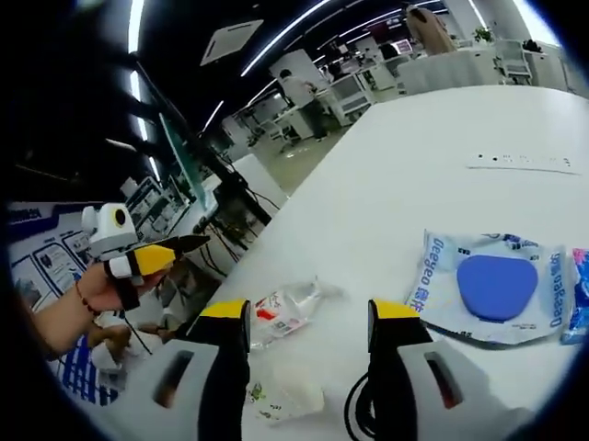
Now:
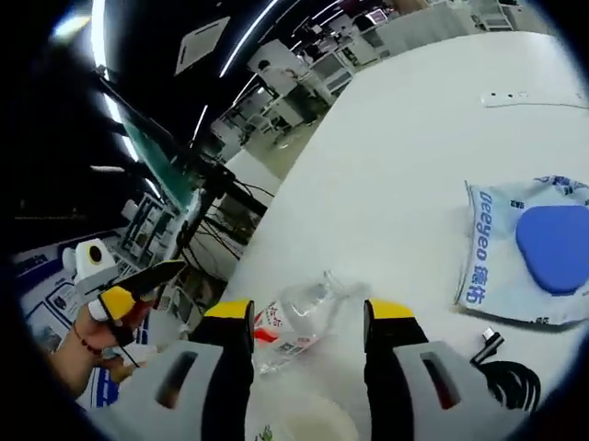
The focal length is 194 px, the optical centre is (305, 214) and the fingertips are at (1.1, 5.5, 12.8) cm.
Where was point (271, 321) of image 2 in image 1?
[273, 304]
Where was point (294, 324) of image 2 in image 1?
[290, 309]
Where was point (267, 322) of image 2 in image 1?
[269, 304]
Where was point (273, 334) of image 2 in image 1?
[273, 314]
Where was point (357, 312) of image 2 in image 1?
[334, 308]
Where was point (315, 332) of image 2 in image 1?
[305, 317]
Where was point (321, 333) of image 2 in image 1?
[307, 320]
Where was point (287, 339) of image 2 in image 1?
[282, 319]
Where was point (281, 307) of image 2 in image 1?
[281, 295]
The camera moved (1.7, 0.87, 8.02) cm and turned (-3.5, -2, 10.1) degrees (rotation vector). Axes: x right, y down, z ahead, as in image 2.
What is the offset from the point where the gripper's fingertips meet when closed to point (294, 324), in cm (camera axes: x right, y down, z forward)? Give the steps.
Match in image 1: (290, 309)
Lens distortion: too large to triangulate
Estimated depth ~ 14.5 cm
Right of the camera ~ -1.0 cm
Down from the camera ~ 9.4 cm
Offset = (right, down, depth) - fingertips = (-1.0, 9.4, 14.5) - (1.1, 5.5, 12.8) = (-2.1, 3.9, 1.7) cm
Between the fingers? no
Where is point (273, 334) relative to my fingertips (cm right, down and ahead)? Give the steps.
Match in image 1: (273, 314)
Lens distortion: too large to triangulate
Estimated depth ~ 14.8 cm
Right of the camera ~ -2.8 cm
Down from the camera ~ 10.9 cm
Offset = (right, down, depth) - fingertips = (-2.8, 10.9, 14.8) - (1.1, 5.5, 12.8) = (-3.9, 5.4, 2.0) cm
Between the fingers? no
